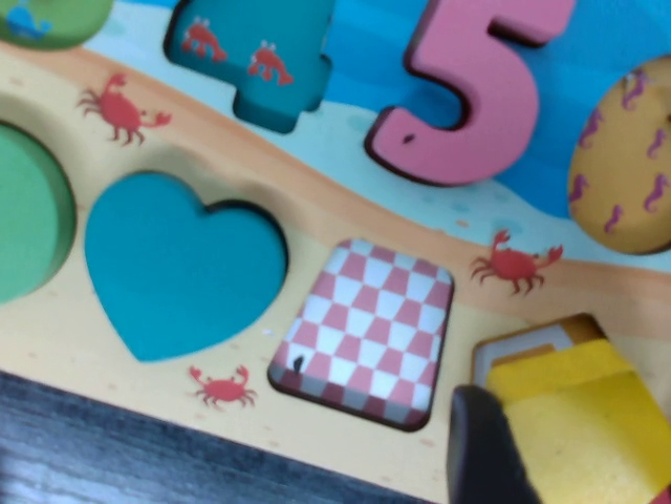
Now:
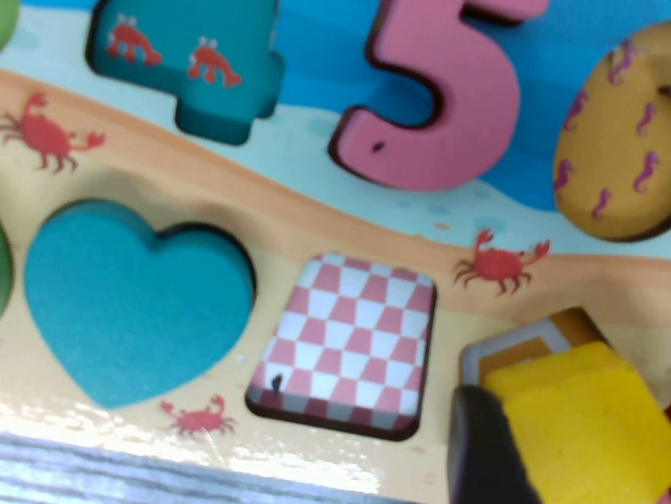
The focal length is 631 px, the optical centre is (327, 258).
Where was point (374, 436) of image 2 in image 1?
[386, 425]
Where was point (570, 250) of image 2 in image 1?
[582, 257]
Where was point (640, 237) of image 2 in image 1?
[648, 252]
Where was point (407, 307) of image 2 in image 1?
[426, 301]
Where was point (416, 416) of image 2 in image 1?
[427, 411]
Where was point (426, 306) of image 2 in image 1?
[443, 302]
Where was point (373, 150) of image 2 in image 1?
[404, 141]
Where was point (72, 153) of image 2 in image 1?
[141, 129]
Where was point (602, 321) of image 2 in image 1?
[609, 330]
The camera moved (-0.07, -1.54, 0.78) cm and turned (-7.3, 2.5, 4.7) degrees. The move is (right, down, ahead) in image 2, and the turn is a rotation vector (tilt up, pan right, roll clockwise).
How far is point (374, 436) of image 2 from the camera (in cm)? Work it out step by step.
In image 1: (386, 425)
Lens distortion: small
Without the rotation = (386, 425) rotated by (7.3, -2.5, -4.7) degrees = (367, 337)
Disparity in y = 337 - 436 = -99 px
Pixels from centre = 337 - 258 = 79 px
Depth = (focal length * move down - pixels from centre * move ahead) / disparity = (631 * (-1.54) - 79 * 0.78) / (-99) = (-971.74 - 61.62) / (-99) = -1033.36 / (-99) = 10.4 cm
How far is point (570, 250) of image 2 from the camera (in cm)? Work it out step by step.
In image 1: (582, 257)
Lens distortion: small
Without the rotation = (582, 257) rotated by (7.3, -2.5, -4.7) degrees = (549, 157)
Disparity in y = 157 - 250 = -93 px
Pixels from centre = 157 - 258 = -101 px
Depth = (focal length * move down - pixels from centre * move ahead) / disparity = (631 * (-1.54) - (-101) * 0.78) / (-93) = (-971.74 - (-78.78)) / (-93) = -892.96 / (-93) = 9.6 cm
